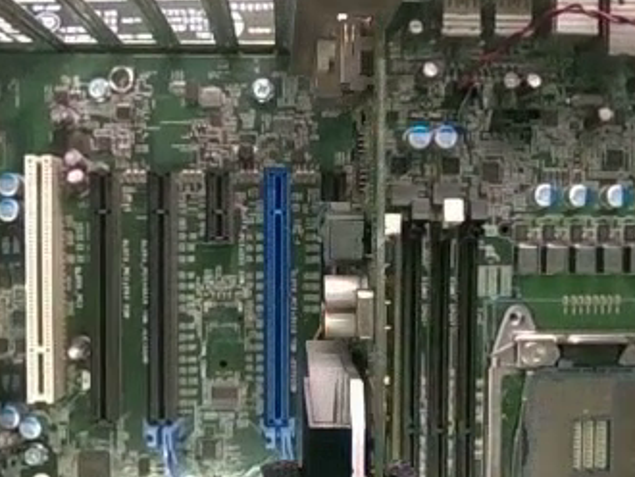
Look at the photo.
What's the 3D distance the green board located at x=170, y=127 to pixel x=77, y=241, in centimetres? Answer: Approx. 5.3 cm.
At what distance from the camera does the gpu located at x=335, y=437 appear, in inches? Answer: Approx. 5.1 in.
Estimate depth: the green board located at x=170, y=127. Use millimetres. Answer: Approx. 273 mm.
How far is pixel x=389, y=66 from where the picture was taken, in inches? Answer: Approx. 10.8 in.
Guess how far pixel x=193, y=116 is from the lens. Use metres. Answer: Approx. 0.274 m.
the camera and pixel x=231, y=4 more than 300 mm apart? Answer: No.
